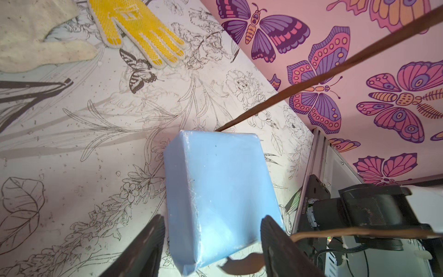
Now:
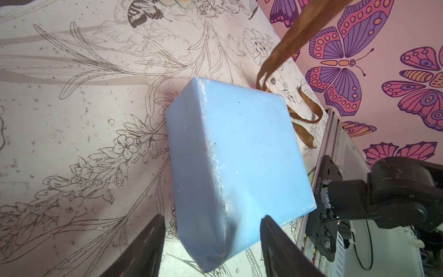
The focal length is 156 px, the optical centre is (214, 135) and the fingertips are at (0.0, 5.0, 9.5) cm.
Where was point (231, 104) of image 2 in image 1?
[211, 148]
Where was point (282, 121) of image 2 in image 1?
[255, 157]
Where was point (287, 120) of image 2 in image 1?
[260, 155]
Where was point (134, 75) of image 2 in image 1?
[135, 132]
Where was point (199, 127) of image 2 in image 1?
[183, 168]
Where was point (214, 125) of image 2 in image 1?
[194, 167]
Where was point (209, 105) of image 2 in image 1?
[191, 151]
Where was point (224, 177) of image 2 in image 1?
[200, 205]
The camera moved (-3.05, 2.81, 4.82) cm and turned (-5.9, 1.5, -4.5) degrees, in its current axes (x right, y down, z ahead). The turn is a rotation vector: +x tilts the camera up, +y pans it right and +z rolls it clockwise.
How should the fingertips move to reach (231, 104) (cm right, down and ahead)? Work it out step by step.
Same point in image 1: (211, 148)
Lens distortion: small, but non-square pixels can throw off triangulation
Estimated depth ≈ 14.2 cm
Right of the camera = (x − centre x) × depth ÷ focal length = (231 − 214) × 14.2 ÷ 156 = 1.5 cm
Down from the camera = (y − centre y) × depth ÷ focal length = (104 − 135) × 14.2 ÷ 156 = -2.8 cm
From the fingertips = (right, down, depth) − fingertips = (1.5, -2.8, 14.2) − (0.0, 5.0, 9.5) = (1.5, -7.8, 4.7) cm
Between the fingers? no
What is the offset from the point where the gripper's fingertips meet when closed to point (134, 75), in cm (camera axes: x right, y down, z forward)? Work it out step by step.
Same point in image 1: (135, 132)
Lens distortion: small, but non-square pixels can throw off triangulation
Estimated depth ≈ 18.3 cm
Right of the camera ≈ -9.4 cm
Down from the camera ≈ -6.6 cm
From the fingertips = (right, down, depth) − fingertips = (-9.4, -6.6, 18.3) − (0.0, 5.0, 9.5) = (-9.4, -11.6, 8.8) cm
Between the fingers? no
